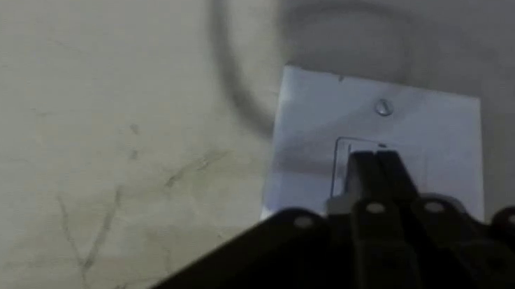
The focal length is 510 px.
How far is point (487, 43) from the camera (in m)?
0.218
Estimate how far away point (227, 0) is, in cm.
20.9
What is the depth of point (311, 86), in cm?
19.9
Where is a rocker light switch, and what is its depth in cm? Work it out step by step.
Pixel: (376, 130)
Edges: (272, 142), (481, 142)
Span in the image = 481 - 272 = 209 px
Real span ≈ 8.2 cm
Depth = focal length * real span / span in the image = 510 * 8.2 / 209 = 20.0 cm
